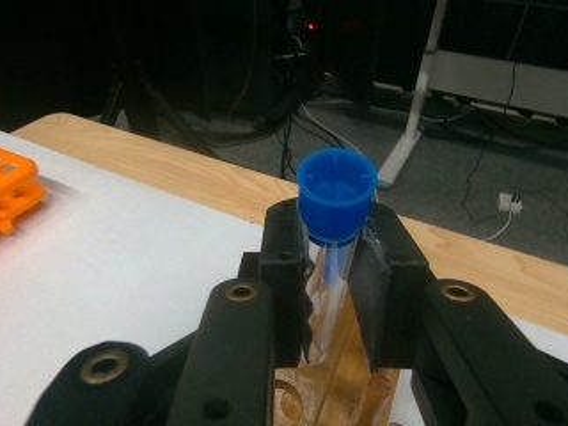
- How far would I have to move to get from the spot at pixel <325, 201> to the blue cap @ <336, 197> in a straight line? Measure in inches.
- 0.3 in.
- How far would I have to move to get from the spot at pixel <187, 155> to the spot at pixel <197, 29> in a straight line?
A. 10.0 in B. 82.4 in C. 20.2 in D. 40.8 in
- D. 40.8 in
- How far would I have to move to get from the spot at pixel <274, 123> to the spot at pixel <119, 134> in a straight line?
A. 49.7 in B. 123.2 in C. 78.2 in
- A. 49.7 in
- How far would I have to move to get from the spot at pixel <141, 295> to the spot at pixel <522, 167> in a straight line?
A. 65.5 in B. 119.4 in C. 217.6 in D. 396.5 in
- A. 65.5 in
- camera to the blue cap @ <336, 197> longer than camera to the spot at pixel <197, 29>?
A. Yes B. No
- B. No
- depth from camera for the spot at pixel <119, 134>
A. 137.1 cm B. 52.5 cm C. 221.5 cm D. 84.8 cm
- B. 52.5 cm
